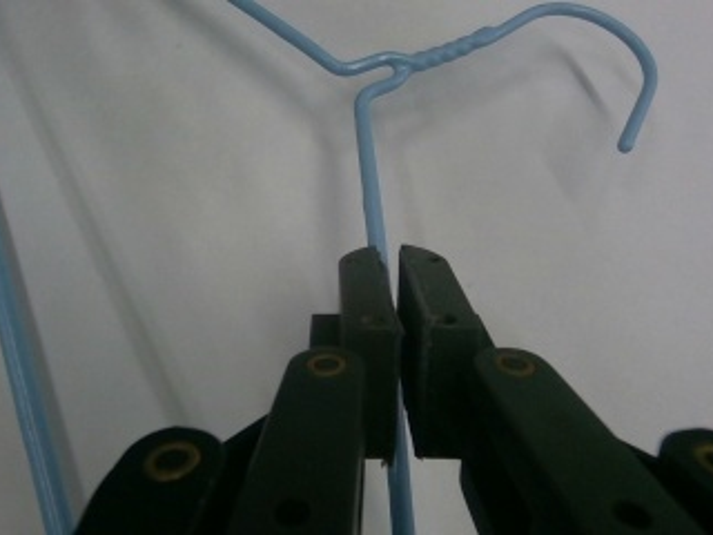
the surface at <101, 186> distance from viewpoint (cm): 14.3
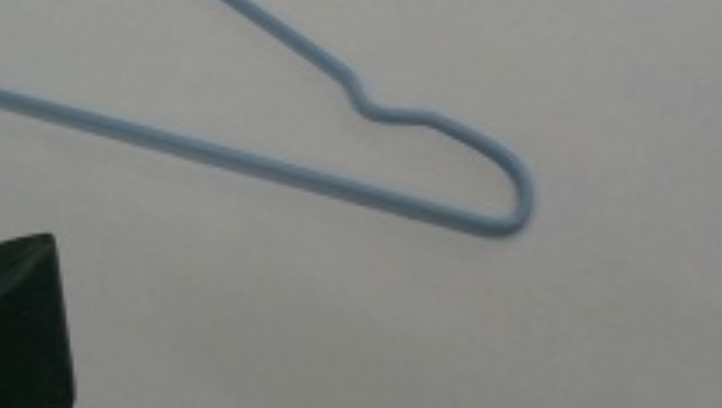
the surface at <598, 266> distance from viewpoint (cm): 23.3
